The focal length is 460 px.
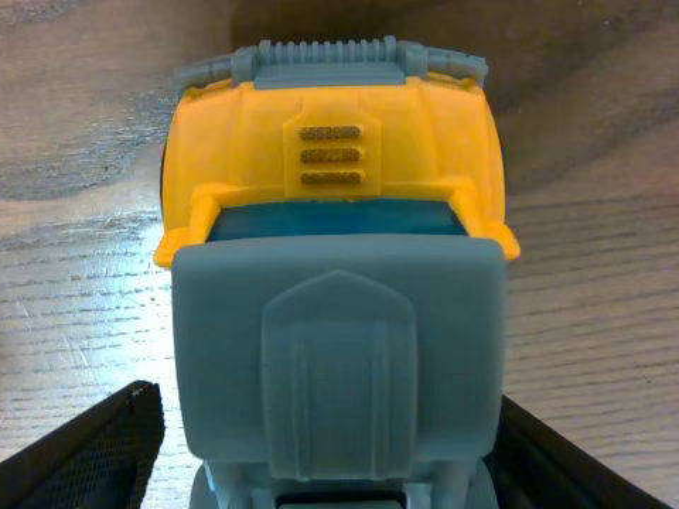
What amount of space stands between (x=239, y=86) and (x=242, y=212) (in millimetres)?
21

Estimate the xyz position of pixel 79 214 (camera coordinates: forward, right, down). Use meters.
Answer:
(0.114, -0.067, -0.010)

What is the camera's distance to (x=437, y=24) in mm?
100

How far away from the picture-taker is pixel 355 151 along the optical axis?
6.5cm

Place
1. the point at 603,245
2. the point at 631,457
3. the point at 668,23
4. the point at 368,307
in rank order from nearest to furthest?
the point at 368,307 → the point at 668,23 → the point at 603,245 → the point at 631,457

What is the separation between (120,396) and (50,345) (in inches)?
2.54

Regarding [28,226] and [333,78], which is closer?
[333,78]

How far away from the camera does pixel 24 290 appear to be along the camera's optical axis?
0.122 metres

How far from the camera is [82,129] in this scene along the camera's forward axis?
0.346 ft

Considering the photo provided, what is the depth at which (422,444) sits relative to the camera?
5.9 centimetres

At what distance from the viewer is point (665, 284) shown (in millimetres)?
127

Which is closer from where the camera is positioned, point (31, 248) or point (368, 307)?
point (368, 307)

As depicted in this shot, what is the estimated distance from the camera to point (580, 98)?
107 mm

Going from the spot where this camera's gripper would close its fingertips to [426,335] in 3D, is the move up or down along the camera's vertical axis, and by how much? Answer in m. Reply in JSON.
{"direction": "up", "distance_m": 0.025}

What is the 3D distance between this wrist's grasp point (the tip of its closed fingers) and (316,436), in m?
0.039

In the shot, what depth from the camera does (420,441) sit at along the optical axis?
59 mm

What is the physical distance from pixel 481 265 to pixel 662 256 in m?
0.097

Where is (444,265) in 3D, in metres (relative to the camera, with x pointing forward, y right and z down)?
(0.053, 0.012, 0.001)

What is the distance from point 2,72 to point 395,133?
0.095 metres

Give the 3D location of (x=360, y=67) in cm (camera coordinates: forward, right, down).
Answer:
(7.7, 0.3, -3.1)

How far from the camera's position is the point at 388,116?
0.066 m

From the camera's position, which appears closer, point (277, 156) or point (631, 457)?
point (277, 156)

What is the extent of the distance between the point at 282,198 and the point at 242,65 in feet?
0.084

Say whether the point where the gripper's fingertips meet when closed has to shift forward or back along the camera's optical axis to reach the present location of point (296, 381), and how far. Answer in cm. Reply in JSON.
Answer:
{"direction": "back", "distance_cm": 3.9}

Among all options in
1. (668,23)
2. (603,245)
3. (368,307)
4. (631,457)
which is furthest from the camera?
(631,457)

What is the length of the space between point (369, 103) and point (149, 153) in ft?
0.216

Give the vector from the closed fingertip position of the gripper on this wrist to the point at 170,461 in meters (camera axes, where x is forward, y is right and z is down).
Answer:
(0.054, -0.050, 0.034)
